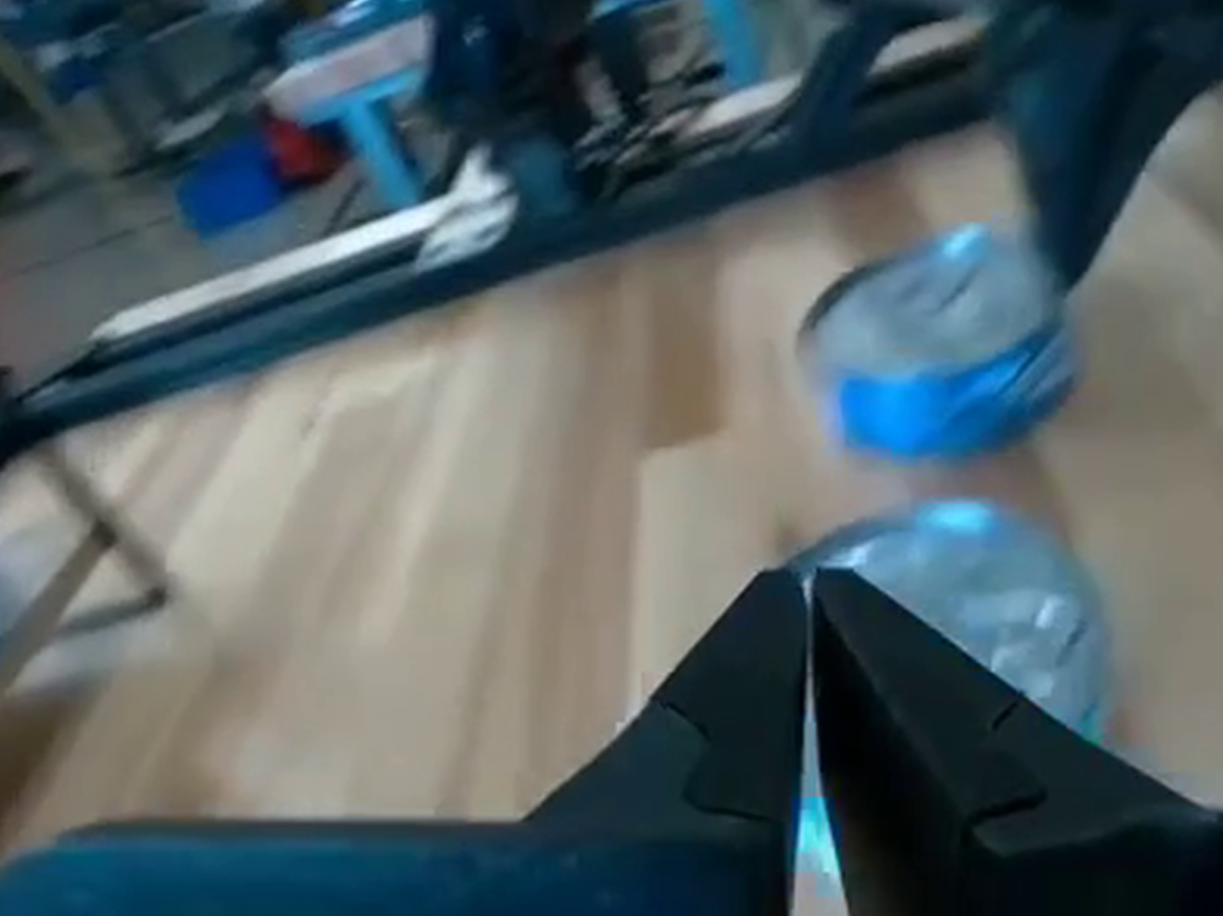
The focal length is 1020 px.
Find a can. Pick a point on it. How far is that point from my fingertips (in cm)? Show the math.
Where the fingertips would meet: pixel (817, 621), depth ≈ 11.0 cm
Can: pixel (936, 336), depth ≈ 32.3 cm
Forward = object depth - fingertip depth = 32.3 - 11.0 = 21.3 cm
Right of the fingertips ≈ 5.8 cm
Down from the fingertips ≈ -5.3 cm
Straight-line distance = sqrt(forward^2 + right^2 + down^2) = sqrt(21.3^2 + 5.8^2 + (-5.3)^2) = 22.7 cm
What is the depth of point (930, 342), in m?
0.321
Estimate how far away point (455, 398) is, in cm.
46.6
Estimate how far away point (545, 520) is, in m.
0.364
